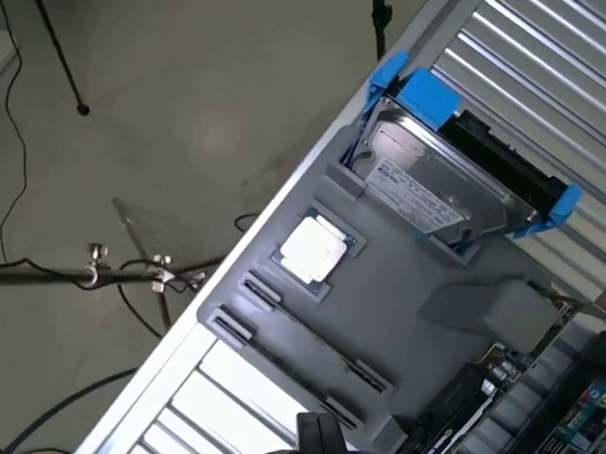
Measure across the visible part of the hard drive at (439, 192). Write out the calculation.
Actual size ≈ 9.8 cm
Opposite edges: (363, 133), (494, 235)
Size in pixels = √((494 - 363)² + (235 - 133)²) = 166 px
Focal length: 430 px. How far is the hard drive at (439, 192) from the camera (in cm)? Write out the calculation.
Distance from the camera = focal length × actual size / size in pixels = 430 × 9.8 / 166 = 25.4 cm
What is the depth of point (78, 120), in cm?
125.6
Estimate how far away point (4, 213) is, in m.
1.243
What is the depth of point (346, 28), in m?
1.247
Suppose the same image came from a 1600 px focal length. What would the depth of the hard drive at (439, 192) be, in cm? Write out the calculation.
Distance from the camera = focal length × actual size / size in pixels = 1600 × 9.8 / 166 = 94.5 cm
